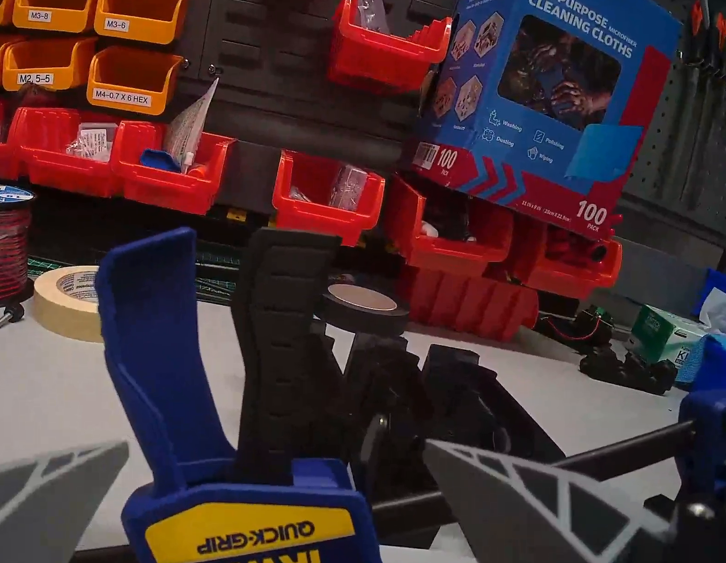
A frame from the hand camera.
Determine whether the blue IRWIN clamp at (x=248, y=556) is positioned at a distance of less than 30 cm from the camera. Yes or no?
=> yes
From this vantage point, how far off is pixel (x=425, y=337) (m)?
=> 0.52 m
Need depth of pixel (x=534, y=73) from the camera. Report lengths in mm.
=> 408 mm
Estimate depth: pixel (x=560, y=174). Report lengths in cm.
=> 45 cm
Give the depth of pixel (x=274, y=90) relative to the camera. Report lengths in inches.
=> 22 in
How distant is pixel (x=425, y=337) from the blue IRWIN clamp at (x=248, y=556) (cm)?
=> 42 cm
